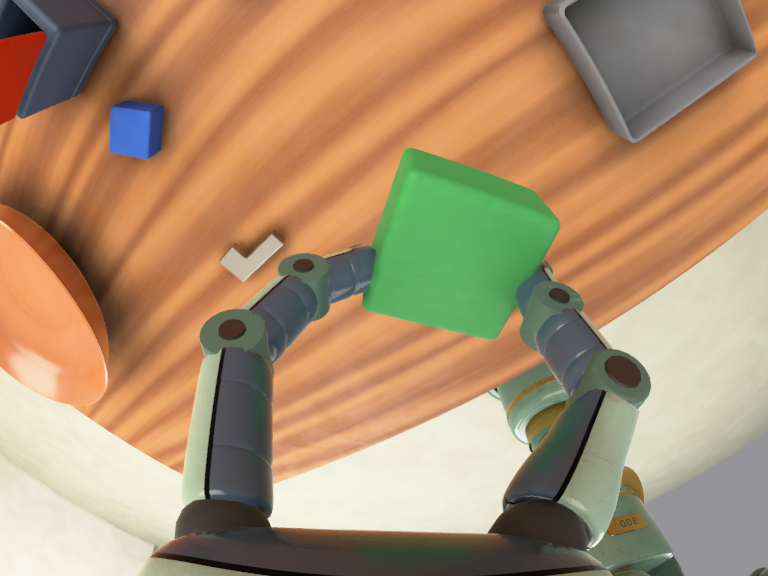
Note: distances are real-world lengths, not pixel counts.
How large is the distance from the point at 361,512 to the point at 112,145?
291.7 cm

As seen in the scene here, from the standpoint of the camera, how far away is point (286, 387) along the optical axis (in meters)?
0.39

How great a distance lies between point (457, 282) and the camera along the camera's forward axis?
0.276 ft

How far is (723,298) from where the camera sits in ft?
4.43

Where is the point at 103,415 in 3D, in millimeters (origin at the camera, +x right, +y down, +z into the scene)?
(-414, 188, 458)

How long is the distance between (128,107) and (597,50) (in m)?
0.31

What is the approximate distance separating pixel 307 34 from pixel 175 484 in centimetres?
323.2

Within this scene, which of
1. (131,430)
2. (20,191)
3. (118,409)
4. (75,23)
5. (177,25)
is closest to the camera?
(75,23)

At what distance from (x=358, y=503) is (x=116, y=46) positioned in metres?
2.80

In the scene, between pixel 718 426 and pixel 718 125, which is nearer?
pixel 718 125

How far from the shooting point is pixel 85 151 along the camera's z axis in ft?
0.77

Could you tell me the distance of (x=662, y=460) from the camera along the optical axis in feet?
7.51

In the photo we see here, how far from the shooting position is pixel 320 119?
23.3 centimetres

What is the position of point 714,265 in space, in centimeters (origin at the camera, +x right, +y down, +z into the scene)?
(138.8, -9.5, 124.5)

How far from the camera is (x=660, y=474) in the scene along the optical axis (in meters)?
2.46

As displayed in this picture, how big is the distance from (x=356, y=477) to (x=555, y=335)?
241.1cm

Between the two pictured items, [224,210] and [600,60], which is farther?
[224,210]

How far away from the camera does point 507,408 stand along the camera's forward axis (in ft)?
1.95

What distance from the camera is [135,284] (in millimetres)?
313

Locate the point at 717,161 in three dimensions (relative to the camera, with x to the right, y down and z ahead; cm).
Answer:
(27.5, -10.4, 23.1)

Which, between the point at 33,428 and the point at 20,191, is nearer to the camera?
the point at 20,191

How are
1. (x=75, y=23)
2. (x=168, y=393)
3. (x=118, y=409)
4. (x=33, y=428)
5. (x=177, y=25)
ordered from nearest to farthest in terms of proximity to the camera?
(x=75, y=23), (x=177, y=25), (x=168, y=393), (x=118, y=409), (x=33, y=428)

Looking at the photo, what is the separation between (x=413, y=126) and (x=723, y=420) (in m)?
3.25
